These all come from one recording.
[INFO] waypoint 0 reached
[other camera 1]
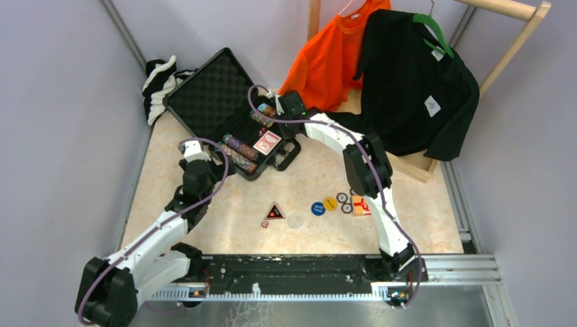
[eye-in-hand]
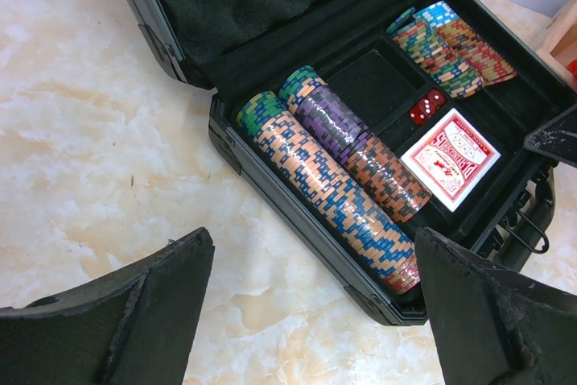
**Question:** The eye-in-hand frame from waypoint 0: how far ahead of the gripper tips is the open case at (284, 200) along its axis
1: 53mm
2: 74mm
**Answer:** 2

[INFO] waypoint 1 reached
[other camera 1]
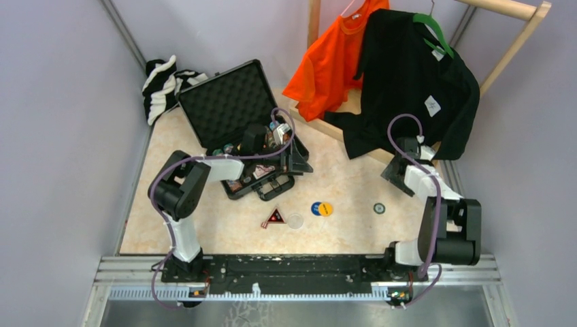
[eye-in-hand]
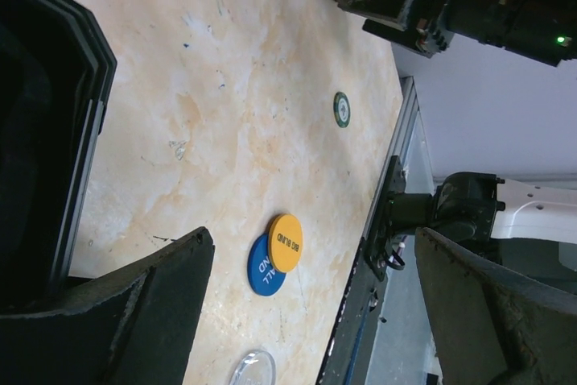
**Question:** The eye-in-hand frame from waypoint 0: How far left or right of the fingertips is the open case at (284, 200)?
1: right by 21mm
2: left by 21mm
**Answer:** 2

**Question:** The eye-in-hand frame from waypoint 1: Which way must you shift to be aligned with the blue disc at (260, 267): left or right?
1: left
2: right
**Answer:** 1

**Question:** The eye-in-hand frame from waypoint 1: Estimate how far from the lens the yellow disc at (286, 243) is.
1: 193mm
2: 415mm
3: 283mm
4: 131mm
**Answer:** 3

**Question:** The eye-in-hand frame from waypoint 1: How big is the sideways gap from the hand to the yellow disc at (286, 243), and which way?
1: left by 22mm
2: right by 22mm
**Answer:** 1

